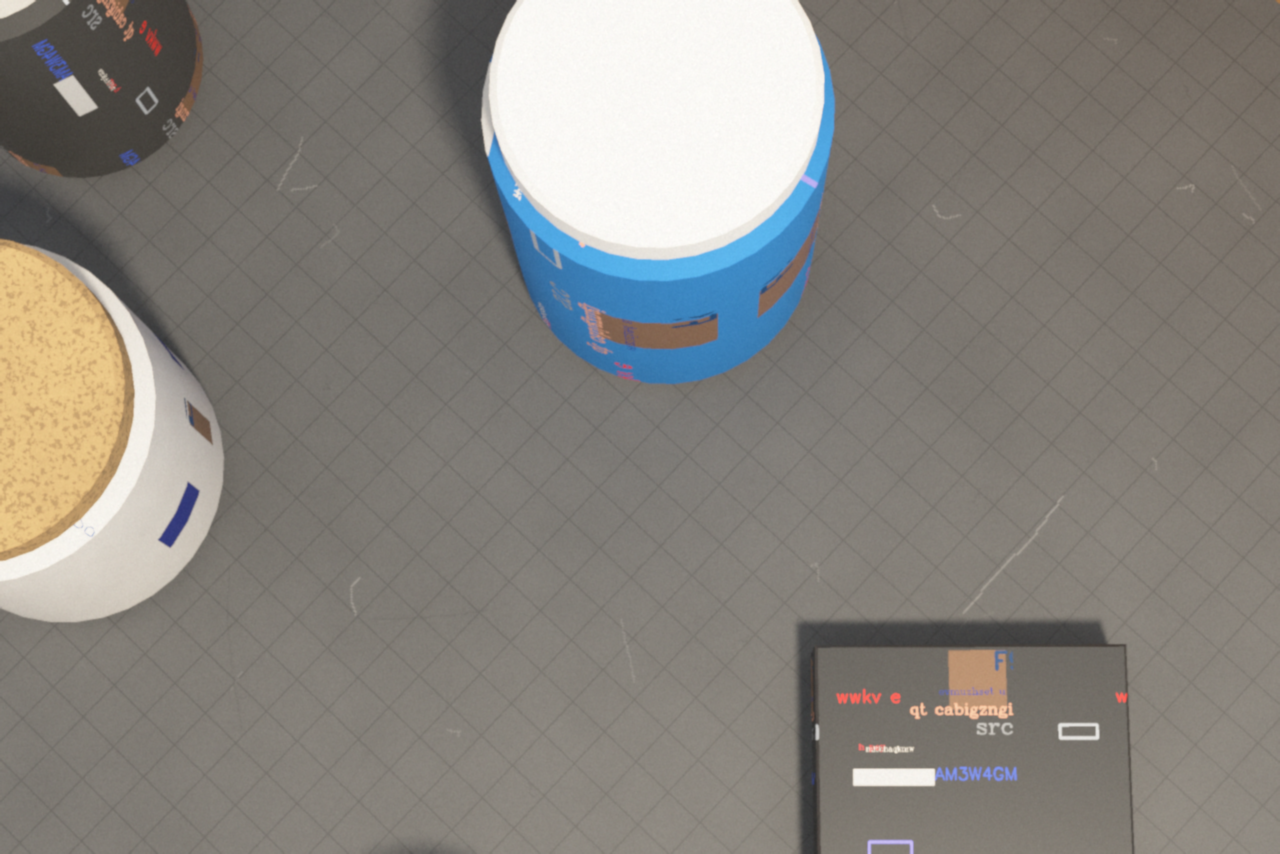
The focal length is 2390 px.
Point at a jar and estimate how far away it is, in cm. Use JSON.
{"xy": [661, 174], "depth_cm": 56.3}
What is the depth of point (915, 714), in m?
0.656
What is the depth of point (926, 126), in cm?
71.5
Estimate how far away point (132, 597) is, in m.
0.678
